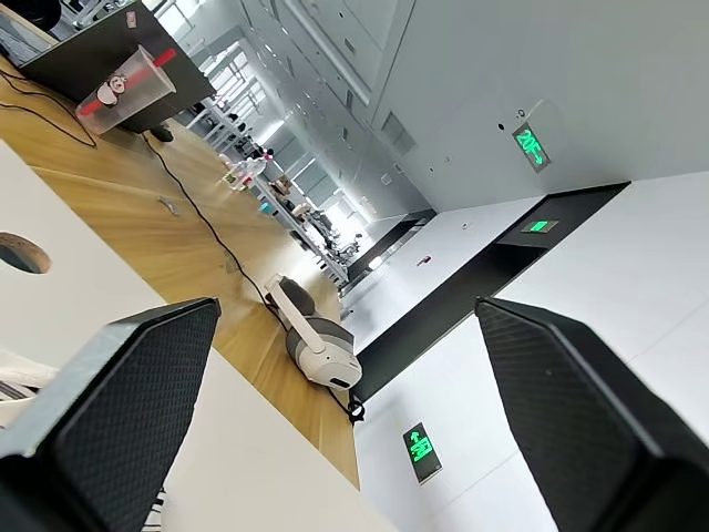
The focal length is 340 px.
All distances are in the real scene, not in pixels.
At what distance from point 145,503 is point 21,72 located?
779 mm

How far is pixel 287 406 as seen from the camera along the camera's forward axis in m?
0.494

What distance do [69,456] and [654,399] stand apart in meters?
0.089

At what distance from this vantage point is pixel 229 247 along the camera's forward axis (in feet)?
2.557

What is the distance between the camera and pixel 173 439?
0.254 feet

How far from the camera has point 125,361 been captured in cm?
6.1

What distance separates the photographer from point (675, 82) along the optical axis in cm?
124.8

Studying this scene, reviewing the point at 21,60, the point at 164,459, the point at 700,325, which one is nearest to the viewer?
the point at 164,459

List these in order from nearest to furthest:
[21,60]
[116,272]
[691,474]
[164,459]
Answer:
[691,474]
[164,459]
[116,272]
[21,60]

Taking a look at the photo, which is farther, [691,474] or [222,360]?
[222,360]

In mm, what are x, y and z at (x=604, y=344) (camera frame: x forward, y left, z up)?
(64, -48, -11)

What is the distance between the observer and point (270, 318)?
0.683m

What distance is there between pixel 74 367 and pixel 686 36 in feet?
6.004

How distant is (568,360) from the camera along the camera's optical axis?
61 mm

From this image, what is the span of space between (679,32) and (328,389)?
1.674m

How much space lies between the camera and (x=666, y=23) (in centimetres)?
113.7

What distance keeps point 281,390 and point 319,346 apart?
0.371 ft

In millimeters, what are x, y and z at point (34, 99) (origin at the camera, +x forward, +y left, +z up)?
(513, 494, 293)

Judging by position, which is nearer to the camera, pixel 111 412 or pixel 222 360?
pixel 111 412

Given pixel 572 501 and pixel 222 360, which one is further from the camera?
pixel 222 360

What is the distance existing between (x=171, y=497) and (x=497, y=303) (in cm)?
28.2

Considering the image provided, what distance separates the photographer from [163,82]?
603mm

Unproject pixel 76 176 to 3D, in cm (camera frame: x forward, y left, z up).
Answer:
(46.0, 37.7, 15.2)
